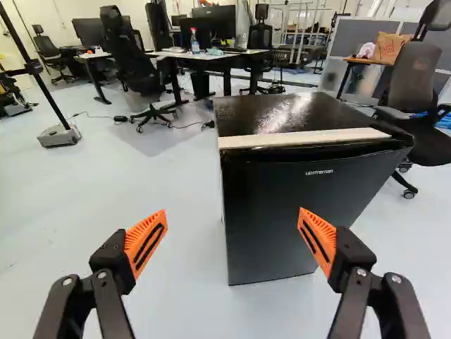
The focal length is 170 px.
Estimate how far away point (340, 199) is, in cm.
48.3
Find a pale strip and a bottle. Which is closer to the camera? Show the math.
Pale strip: pixel (303, 138), depth ~ 39.7 cm
Bottle: pixel (195, 42), depth ~ 185.3 cm
Comparison: 39.7 < 185.3
Answer: pale strip
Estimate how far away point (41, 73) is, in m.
4.243
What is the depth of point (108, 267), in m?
0.106
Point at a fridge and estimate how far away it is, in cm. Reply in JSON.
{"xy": [281, 205], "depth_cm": 46.7}
